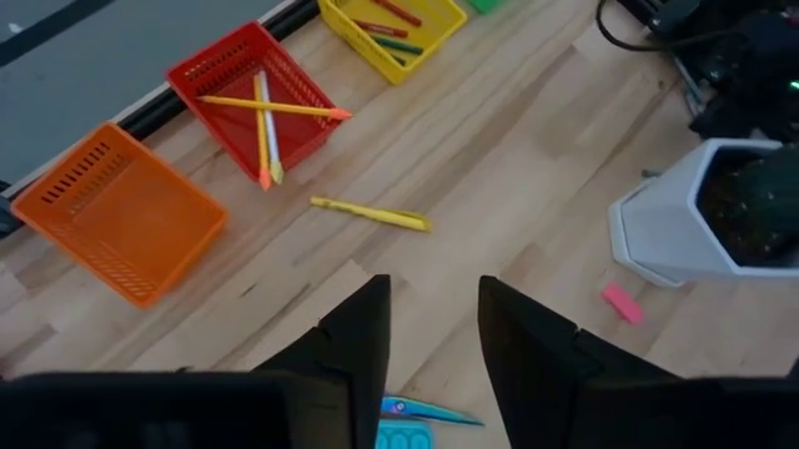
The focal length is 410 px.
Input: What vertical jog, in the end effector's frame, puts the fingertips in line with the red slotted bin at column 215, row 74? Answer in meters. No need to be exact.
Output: 0.06 meters up
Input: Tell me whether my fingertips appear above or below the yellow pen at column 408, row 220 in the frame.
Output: below
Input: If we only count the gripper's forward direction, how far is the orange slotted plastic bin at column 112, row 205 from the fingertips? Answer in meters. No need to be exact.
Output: 0.30 meters
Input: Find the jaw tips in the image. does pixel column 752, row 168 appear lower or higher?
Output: higher
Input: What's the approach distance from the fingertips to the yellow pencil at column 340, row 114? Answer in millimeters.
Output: 323 millimeters
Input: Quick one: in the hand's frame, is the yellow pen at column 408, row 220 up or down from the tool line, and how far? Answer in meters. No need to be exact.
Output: 0.09 meters down
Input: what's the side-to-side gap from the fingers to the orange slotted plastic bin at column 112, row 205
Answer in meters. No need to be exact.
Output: 0.31 meters left
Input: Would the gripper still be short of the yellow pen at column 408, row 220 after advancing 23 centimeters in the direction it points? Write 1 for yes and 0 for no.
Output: 1
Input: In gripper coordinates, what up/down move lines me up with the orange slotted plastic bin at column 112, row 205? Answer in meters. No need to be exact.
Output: 0.06 meters down
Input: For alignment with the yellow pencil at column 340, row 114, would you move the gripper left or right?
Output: left
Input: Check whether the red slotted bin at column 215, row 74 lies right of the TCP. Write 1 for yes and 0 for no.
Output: 0
